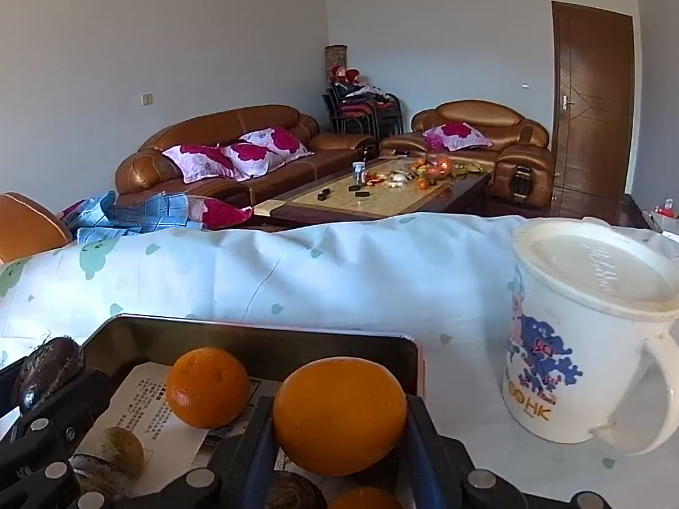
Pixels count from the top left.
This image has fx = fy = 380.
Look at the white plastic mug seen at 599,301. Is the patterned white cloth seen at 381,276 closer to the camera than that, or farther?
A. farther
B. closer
A.
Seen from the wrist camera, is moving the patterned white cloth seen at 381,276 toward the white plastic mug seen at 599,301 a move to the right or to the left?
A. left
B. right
B.
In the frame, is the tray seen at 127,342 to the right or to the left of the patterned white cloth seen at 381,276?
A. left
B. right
A.
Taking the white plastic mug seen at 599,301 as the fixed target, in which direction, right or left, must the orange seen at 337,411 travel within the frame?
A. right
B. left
A.
